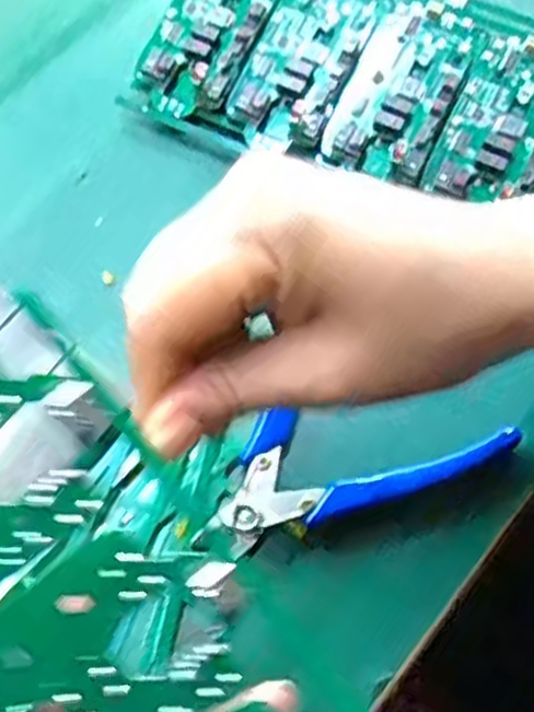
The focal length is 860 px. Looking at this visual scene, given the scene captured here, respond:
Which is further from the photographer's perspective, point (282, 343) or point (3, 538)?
point (282, 343)

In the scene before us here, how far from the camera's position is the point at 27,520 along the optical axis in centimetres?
17.5

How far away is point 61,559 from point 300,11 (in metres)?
0.325

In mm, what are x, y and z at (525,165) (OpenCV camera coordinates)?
(114, -83, 387)

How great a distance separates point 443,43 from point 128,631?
13.01 inches

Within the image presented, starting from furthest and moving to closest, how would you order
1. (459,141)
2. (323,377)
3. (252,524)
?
(459,141), (252,524), (323,377)

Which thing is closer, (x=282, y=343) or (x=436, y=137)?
(x=282, y=343)

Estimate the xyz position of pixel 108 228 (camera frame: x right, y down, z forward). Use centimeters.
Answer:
(-7.2, -5.8, 39.6)

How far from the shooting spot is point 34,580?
17.4 centimetres

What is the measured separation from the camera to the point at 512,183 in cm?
38.5

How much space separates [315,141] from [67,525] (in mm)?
263

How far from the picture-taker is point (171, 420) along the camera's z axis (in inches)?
8.76

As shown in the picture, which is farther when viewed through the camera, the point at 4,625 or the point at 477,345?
the point at 477,345

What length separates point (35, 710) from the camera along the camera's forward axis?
17.6cm

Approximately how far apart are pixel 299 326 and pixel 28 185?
237mm

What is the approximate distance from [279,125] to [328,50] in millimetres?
44

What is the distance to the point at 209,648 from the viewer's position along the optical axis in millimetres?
180

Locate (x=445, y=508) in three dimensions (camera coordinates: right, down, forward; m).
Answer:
(0.071, 0.061, 0.340)

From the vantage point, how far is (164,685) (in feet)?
0.586

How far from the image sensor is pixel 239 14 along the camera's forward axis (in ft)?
1.375

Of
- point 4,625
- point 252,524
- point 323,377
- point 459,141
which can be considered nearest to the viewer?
point 4,625

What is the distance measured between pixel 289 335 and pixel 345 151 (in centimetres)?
20.0
